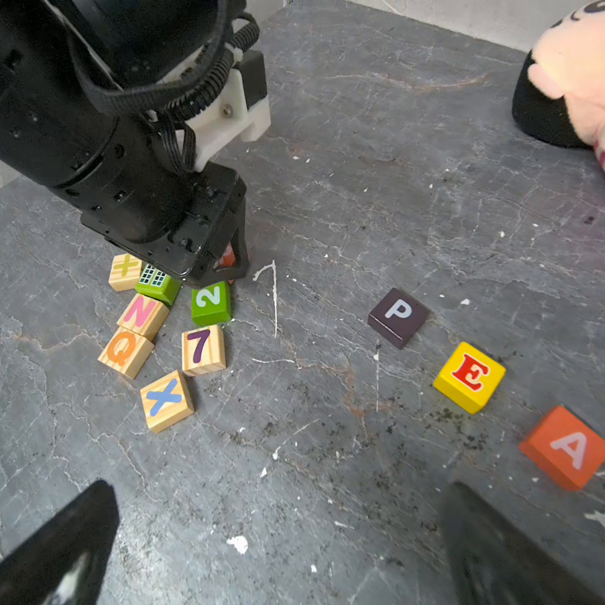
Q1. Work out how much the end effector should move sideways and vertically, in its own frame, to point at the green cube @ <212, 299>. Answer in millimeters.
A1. It's 59 millimeters left and 31 millimeters down in the gripper's frame.

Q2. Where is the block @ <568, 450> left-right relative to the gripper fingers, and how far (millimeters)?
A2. That's 155 millimeters right.

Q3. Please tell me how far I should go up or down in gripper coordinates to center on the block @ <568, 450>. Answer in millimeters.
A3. The gripper's vertical error to the block @ <568, 450>, expressed in its own frame, is 62 millimeters down.

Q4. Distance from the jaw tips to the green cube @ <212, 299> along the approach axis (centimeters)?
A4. 18.1 centimeters more.

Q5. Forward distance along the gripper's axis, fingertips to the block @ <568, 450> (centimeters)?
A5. 7.1 centimeters forward.

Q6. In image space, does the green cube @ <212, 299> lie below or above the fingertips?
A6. In the image, the green cube @ <212, 299> is above the fingertips.

